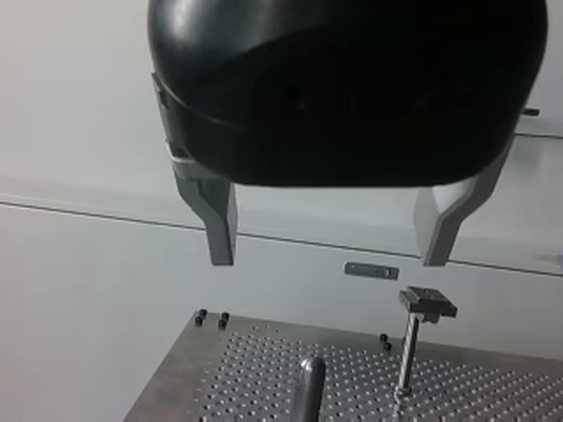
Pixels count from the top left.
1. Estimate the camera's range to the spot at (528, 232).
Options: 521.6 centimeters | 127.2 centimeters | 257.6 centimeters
127.2 centimeters
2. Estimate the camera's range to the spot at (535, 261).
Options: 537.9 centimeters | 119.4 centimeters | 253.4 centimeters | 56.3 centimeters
119.4 centimeters
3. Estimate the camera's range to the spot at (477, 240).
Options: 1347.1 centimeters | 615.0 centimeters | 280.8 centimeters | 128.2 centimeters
128.2 centimeters
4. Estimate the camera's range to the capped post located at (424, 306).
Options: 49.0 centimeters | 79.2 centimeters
49.0 centimeters
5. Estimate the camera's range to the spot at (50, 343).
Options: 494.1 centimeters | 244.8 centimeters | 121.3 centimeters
121.3 centimeters
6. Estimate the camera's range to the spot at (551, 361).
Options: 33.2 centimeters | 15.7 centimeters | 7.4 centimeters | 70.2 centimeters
70.2 centimeters
